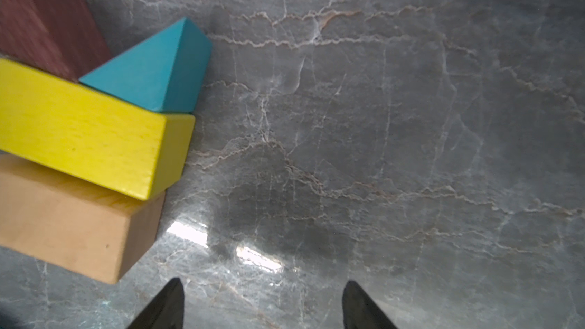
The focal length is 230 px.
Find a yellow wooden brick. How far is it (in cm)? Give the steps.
Pixel: (58, 123)
Opposite edges: (71, 174), (96, 91)
Size in the image = √((96 - 71)² + (174 - 91)²) = 87 px
Real size ≈ 2.9 cm
Distance from the camera = focal length × real size / size in the image = 230 × 2.9 / 87 = 7.7 cm
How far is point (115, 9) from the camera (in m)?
0.100
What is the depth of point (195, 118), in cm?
10.3
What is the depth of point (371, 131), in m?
0.102
